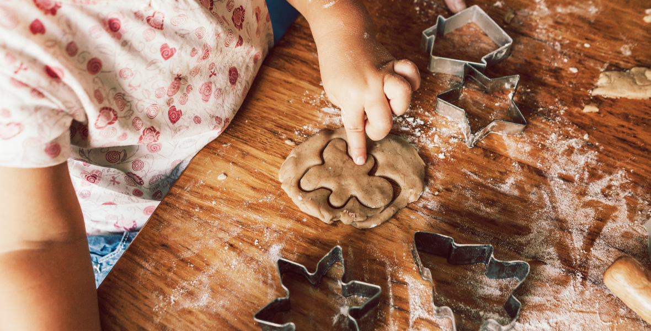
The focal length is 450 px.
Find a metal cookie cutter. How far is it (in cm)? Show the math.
Position in the image: (457, 24)
Edges: (420, 47), (507, 35)
Size in the image = √((507 − 420)² + (47 − 35)²) = 88 px
Physical size ≈ 6.3 cm
Distance = focal length × physical size ÷ size in the image = 450 × 6.3 ÷ 88 = 32.2 cm
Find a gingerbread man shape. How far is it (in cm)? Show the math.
Position in the image: (347, 179)
Edges: (312, 166), (391, 197)
Size in the image = √((391 − 312)² + (197 − 166)²) = 85 px
Physical size ≈ 5.1 cm
Distance = focal length × physical size ÷ size in the image = 450 × 5.1 ÷ 85 = 27.0 cm
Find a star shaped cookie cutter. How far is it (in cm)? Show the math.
Position in the image: (488, 89)
Edges: (436, 96), (524, 117)
Size in the image = √((524 − 436)² + (117 − 96)²) = 90 px
Physical size ≈ 5.8 cm
Distance = focal length × physical size ÷ size in the image = 450 × 5.8 ÷ 90 = 29.0 cm
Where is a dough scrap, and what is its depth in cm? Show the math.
Position in the image: (347, 173)
Edges: (278, 177), (423, 180)
Size in the image = √((423 − 278)² + (180 − 177)²) = 145 px
Physical size ≈ 8.7 cm
Distance = focal length × physical size ÷ size in the image = 450 × 8.7 ÷ 145 = 27.0 cm
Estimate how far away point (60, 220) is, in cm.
22.3
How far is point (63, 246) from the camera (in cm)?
22.3
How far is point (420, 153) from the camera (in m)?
0.28
